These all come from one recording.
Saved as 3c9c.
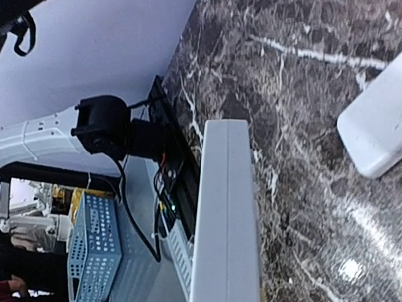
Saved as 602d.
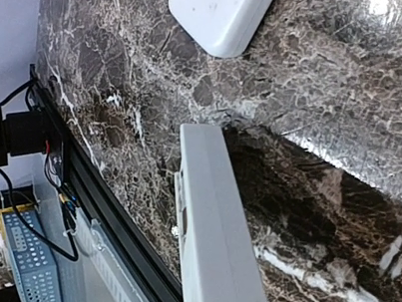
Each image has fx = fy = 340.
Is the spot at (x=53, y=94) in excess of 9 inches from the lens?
Yes.
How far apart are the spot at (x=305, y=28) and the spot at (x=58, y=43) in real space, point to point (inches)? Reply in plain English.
The estimated distance from the spot at (x=58, y=43) to the spot at (x=305, y=28) is 15.1 inches.
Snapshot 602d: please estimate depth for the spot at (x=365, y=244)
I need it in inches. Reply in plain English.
The estimated depth of the spot at (x=365, y=244) from the camera is 4.3 inches.
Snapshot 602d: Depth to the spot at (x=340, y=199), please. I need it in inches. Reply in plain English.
The camera is separated from the spot at (x=340, y=199) by 4.6 inches.
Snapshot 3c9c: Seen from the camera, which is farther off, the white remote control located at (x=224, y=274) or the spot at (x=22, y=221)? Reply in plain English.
Between the white remote control located at (x=224, y=274) and the spot at (x=22, y=221), the one lying at greater depth is the spot at (x=22, y=221).
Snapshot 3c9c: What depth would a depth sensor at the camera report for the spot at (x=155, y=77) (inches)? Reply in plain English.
The camera sees the spot at (x=155, y=77) at a depth of 28.5 inches.
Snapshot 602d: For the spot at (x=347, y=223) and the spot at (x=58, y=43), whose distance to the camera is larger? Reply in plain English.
Between the spot at (x=347, y=223) and the spot at (x=58, y=43), the greater distance from the camera belongs to the spot at (x=58, y=43).
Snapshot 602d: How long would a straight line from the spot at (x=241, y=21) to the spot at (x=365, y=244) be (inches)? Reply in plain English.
Taking depth into account, the spot at (x=241, y=21) and the spot at (x=365, y=244) are 3.8 inches apart.
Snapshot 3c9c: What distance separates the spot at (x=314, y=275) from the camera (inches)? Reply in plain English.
The camera is separated from the spot at (x=314, y=275) by 9.3 inches.
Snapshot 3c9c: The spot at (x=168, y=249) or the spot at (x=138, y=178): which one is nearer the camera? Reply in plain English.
Of the spot at (x=138, y=178) and the spot at (x=168, y=249), the one nearer the lens is the spot at (x=168, y=249).
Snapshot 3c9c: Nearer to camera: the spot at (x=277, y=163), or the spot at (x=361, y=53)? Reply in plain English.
In the depth comparison of the spot at (x=277, y=163) and the spot at (x=361, y=53), the closer one is the spot at (x=361, y=53).
